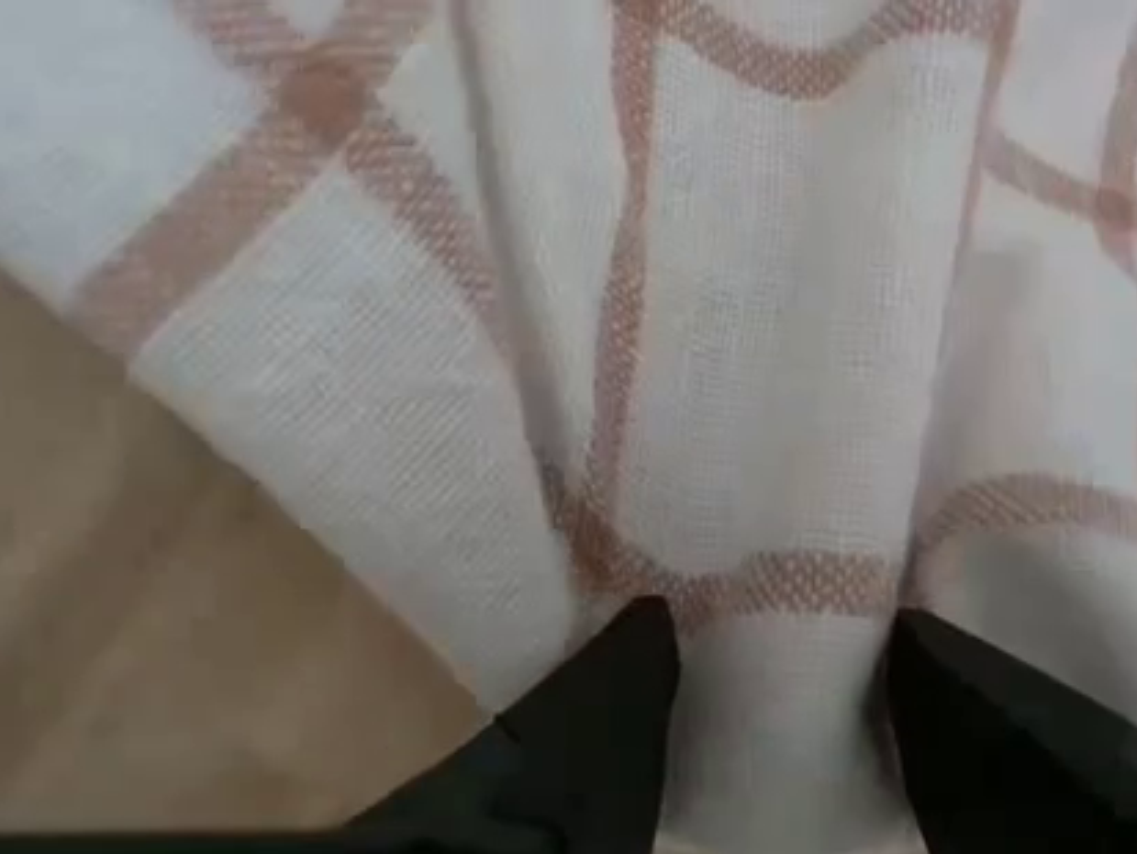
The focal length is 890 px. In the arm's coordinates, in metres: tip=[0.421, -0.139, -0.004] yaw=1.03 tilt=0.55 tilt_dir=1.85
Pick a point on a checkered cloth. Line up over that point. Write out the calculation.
Checkered cloth: pixel (791, 312)
Where the gripper would land: (786, 661)
Error right in the image ≈ -0.003 m
Error up in the image ≈ 0.040 m
Image right, in the arm's axes = (cos(yaw), sin(yaw)) = (cos(1.03), sin(1.03)) = (0.515, 0.857)
Image up, in the arm's axes = (-sin(yaw), cos(yaw)) = (-0.857, 0.515)
Move = error right · image right + error up · image up = -0.003 · (0.515, 0.857) + 0.040 · (-0.857, 0.515) = (-0.036, 0.018) m
Target = tip + move = (0.421, -0.139) + (-0.036, 0.018) = (0.385, -0.121) m
Length of the move = √((-0.036)² + 0.018²) = 0.040 m
Already lined up (within 0.02 m)? 0.040 ≥ 0.02, so no
